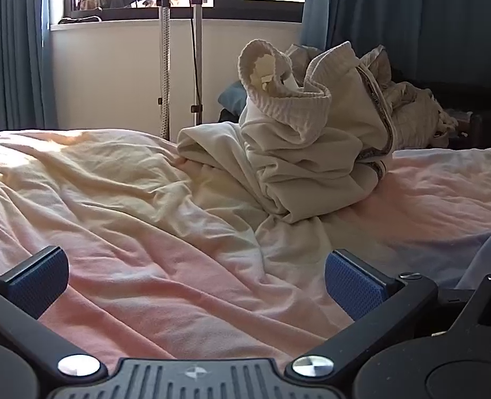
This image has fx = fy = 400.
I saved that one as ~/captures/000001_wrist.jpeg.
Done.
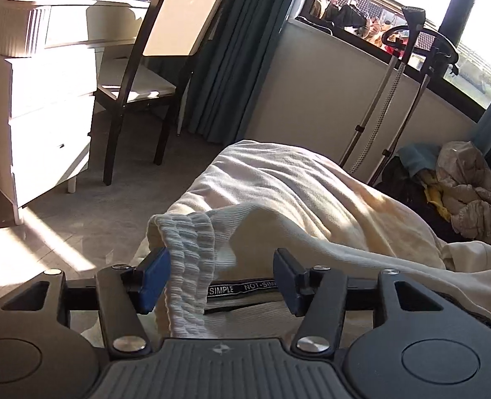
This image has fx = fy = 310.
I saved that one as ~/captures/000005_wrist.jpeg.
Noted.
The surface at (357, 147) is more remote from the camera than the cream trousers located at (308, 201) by 1106 mm.
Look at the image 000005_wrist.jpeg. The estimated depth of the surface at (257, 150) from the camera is 529 mm.
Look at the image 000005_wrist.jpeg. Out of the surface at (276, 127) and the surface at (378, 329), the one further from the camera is the surface at (276, 127).
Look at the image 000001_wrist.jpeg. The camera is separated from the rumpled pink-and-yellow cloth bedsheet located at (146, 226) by 435 mm.
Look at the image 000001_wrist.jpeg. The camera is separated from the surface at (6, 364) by 55 mm.
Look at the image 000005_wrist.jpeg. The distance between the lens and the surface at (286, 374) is 55 mm.
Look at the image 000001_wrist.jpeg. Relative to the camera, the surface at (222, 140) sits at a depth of 556 mm.
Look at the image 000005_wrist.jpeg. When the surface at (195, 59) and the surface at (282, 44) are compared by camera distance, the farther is the surface at (282, 44).
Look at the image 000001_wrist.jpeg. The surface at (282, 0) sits 1716 mm from the camera.
